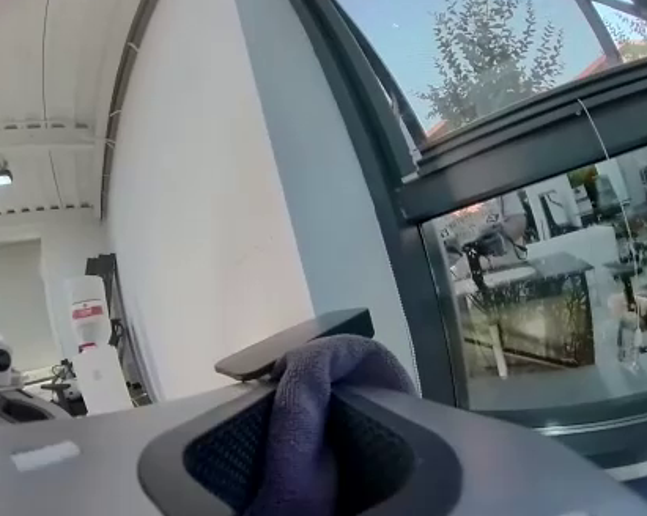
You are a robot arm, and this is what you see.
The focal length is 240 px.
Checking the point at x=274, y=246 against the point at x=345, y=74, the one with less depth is the point at x=274, y=246.
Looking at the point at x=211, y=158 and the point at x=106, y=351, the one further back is the point at x=106, y=351.
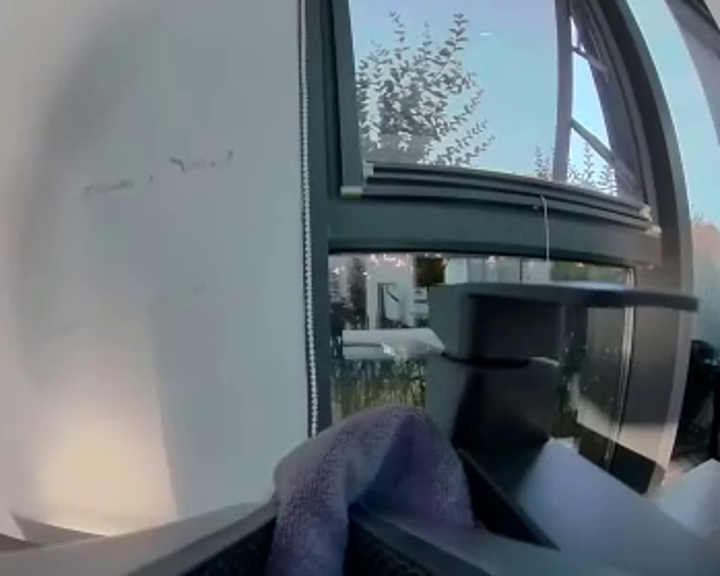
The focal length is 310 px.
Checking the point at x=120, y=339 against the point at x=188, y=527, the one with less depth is the point at x=188, y=527.
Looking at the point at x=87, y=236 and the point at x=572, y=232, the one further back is the point at x=572, y=232.
